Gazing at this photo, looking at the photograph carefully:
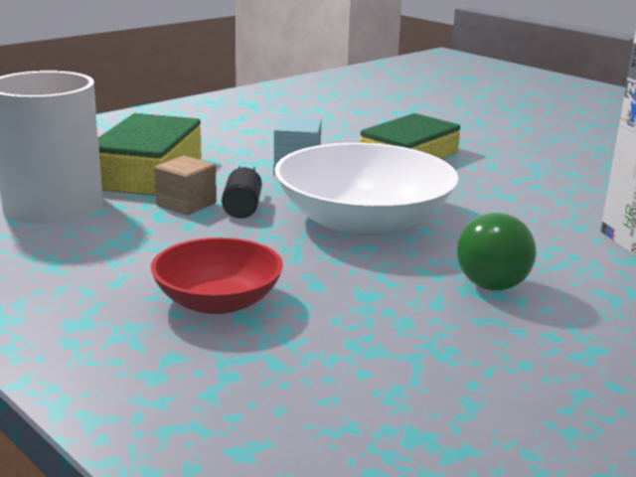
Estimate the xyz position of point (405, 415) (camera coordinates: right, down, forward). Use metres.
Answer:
(0.047, 0.094, 0.463)

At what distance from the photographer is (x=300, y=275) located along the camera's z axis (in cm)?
61.0

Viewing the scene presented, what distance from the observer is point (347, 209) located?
629 mm

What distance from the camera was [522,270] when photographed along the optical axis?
0.57m

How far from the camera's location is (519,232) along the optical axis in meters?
0.57

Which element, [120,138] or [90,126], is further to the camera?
[120,138]

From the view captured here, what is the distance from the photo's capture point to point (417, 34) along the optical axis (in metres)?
5.69

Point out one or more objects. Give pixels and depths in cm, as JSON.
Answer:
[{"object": "bowl", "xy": [217, 273], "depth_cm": 59.5}, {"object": "sponge", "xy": [145, 150], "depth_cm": 72.3}]

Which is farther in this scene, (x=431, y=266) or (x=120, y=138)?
(x=120, y=138)

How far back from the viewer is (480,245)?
22.48 inches

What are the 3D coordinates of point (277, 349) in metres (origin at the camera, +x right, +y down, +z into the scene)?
(-0.024, 0.066, 0.520)

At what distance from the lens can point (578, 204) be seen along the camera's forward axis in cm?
75.1

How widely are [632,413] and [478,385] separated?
83 mm

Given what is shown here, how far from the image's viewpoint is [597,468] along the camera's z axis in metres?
0.43

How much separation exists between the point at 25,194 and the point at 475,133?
47.7cm

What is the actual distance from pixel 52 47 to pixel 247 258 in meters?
4.80

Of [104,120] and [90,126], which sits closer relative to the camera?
[90,126]

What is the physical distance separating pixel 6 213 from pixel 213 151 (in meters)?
0.23
